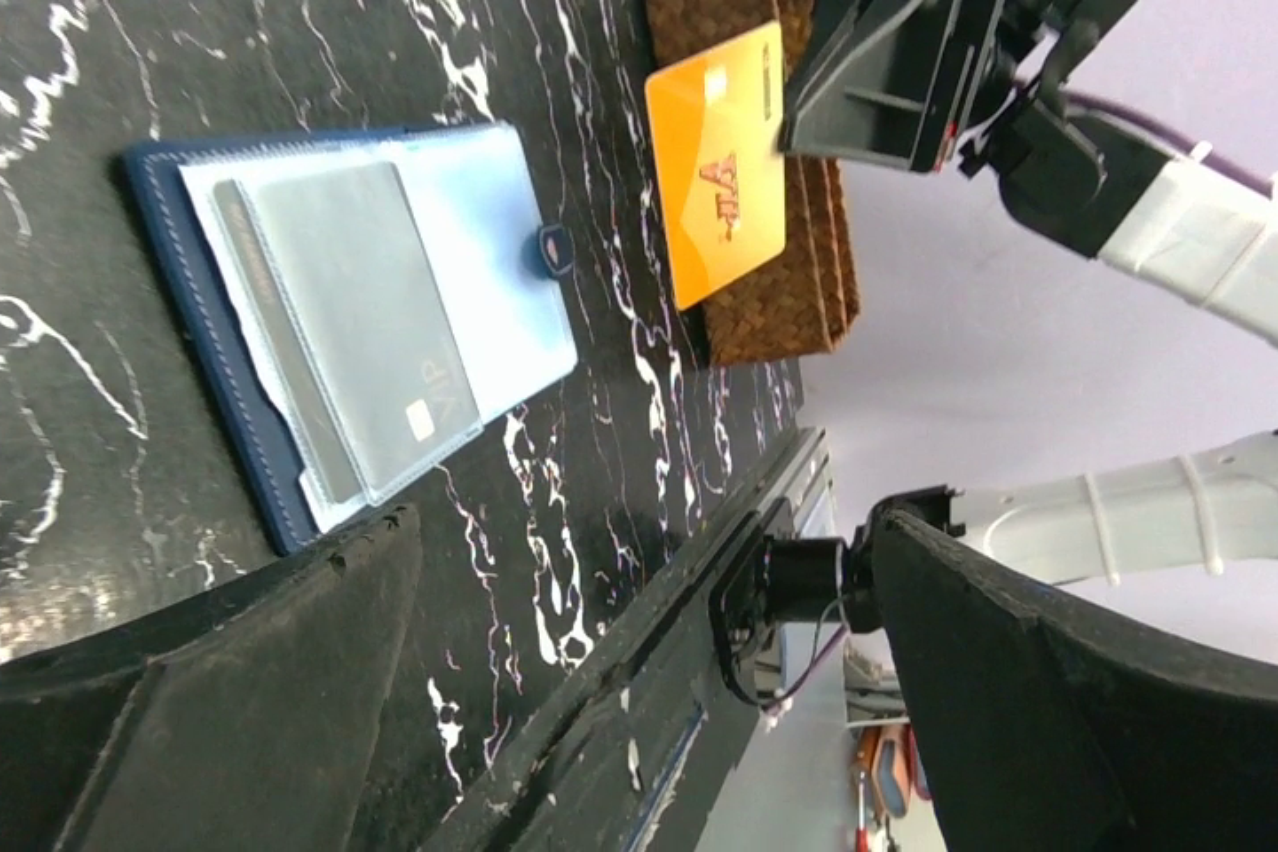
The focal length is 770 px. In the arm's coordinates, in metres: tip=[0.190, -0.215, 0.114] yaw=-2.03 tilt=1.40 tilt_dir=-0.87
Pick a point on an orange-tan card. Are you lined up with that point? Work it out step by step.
Orange-tan card: at (714, 98)
Going straight down, the gripper lands at: (252, 544)
Gap right in the image: about 0.059 m
Gap up in the image: about 0.140 m
Image right, in the arm's axes = (cos(yaw), sin(yaw)) = (cos(-2.03), sin(-2.03)) = (-0.443, -0.896)
Image up, in the arm's axes = (-sin(yaw), cos(yaw)) = (0.896, -0.443)
Move = gap right * image right + gap up * image up = 0.059 * (-0.443, -0.896) + 0.140 * (0.896, -0.443) = (0.099, -0.115) m
New position = tip + move = (0.190, -0.215) + (0.099, -0.115) = (0.289, -0.330) m
Length of the move = sqrt(0.099^2 + (-0.115)^2) = 0.152 m
Lined up (within 0.02 m)? 0.152 >= 0.02, so no
